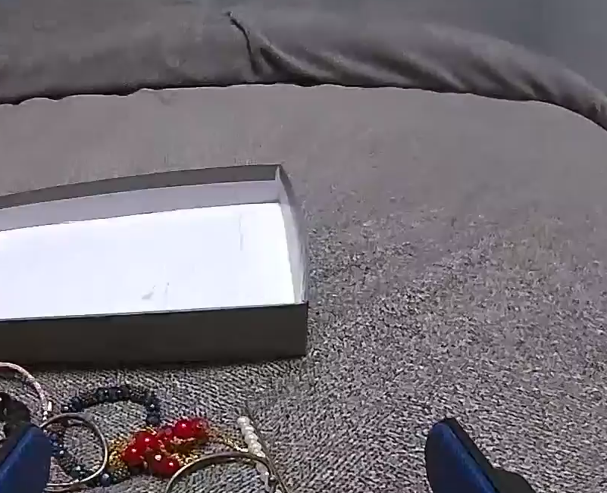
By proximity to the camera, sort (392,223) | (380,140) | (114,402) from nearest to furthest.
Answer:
(114,402) < (392,223) < (380,140)

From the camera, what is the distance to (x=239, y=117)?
629mm

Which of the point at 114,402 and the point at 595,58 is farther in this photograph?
the point at 595,58

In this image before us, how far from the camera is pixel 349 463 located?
0.188m

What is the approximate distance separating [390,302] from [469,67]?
0.675 meters

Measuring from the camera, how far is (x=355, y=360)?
0.797 feet

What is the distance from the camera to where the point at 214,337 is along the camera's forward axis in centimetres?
23.1

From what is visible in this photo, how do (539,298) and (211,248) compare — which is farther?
(211,248)

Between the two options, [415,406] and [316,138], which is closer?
[415,406]

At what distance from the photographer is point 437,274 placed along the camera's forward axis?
0.317 m

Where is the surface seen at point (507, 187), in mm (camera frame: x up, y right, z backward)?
(66, 216, -458)

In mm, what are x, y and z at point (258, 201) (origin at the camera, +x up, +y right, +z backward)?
(38, -38, -396)

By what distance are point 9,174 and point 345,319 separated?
0.460m

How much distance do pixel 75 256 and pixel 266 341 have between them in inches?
7.55

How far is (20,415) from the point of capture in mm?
194

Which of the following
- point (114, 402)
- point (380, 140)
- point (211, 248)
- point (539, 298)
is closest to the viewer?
point (114, 402)

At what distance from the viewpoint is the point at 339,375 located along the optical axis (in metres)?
0.234

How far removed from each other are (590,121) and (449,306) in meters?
0.728

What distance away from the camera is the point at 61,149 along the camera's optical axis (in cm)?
54.9

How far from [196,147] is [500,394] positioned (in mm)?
433

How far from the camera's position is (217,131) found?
58.2cm

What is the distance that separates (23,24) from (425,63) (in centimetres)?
107.1

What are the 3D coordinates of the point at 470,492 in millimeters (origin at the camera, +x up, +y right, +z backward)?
(-49, 37, -83)
